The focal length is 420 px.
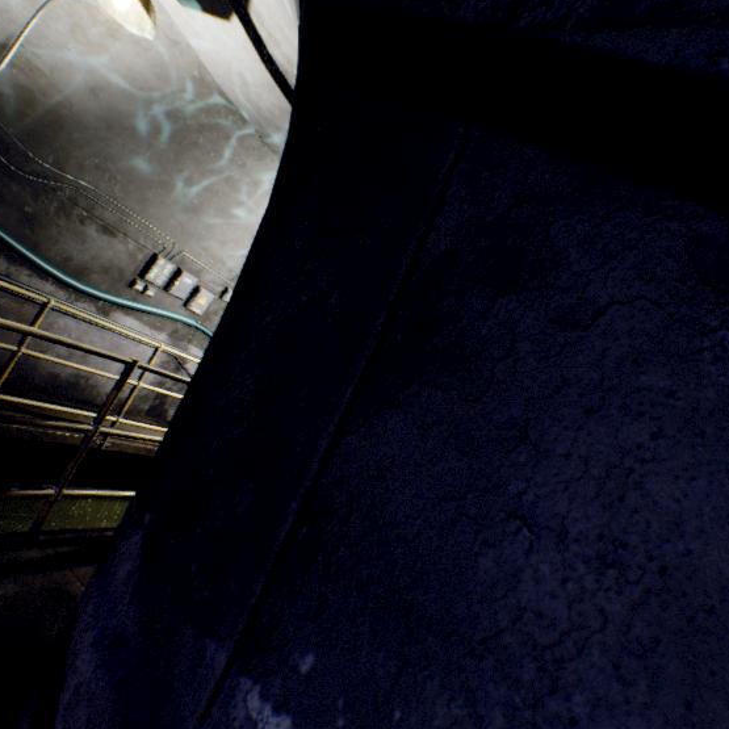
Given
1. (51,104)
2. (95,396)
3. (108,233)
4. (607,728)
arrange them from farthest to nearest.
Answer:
(95,396), (108,233), (51,104), (607,728)

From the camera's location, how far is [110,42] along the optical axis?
150 inches

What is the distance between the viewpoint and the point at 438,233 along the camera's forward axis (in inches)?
23.0

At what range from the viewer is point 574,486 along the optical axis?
0.47 metres

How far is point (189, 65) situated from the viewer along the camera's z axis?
398 centimetres

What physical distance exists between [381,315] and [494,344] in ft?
0.55

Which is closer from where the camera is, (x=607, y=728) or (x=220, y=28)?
(x=607, y=728)

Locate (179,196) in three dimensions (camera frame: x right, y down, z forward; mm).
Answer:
(-2390, -2193, 5506)

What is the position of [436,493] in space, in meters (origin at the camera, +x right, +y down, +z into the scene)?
(0.09, 0.16, 0.51)

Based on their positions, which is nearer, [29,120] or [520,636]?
[520,636]

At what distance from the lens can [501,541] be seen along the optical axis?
47 centimetres

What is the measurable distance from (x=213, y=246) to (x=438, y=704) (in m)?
6.62

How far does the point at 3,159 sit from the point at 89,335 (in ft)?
7.39

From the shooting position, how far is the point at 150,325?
20.7ft

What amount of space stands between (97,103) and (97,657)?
5269 mm

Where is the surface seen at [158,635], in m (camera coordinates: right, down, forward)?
(-0.31, 0.41, 0.67)

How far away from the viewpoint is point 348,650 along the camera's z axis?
1.70 feet

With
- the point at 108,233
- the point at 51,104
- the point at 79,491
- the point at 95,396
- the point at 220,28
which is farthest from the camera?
the point at 95,396

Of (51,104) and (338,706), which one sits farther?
(51,104)

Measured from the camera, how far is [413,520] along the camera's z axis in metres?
0.52

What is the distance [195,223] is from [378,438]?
620 cm

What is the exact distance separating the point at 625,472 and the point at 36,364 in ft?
21.6

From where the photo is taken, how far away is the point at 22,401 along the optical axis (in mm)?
4136
